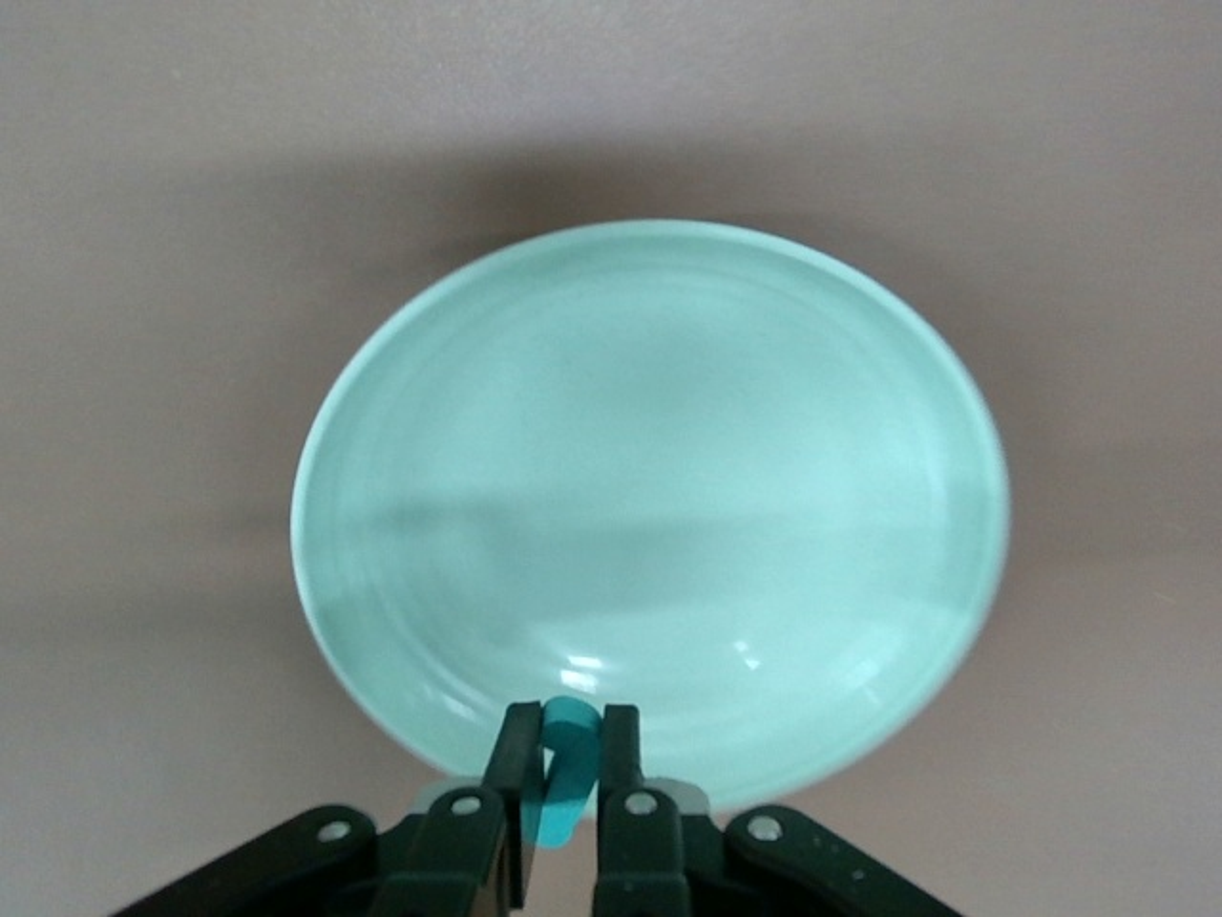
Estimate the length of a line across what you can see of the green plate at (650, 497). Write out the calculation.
Real span ≈ 19.4 cm
Edge pixels: (298, 466), (1005, 549)
Apparent span = sqrt((1005 - 298)^2 + (549 - 466)^2) = 712 px
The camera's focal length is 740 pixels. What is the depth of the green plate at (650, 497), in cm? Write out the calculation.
Distance from the camera = focal length * real span / apparent span = 740 * 19.4 / 712 = 20.2 cm
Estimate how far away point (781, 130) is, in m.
0.181
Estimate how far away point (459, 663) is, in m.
0.237
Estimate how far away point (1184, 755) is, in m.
0.286
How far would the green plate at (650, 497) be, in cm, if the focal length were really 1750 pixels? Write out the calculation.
Distance from the camera = focal length * real span / apparent span = 1750 * 19.4 / 712 = 47.7 cm
